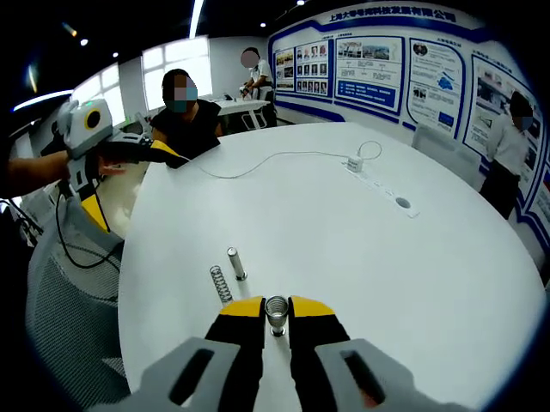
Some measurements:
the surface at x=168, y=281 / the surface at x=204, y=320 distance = 9 cm
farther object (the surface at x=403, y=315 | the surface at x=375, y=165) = the surface at x=375, y=165
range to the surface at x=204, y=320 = 18 cm
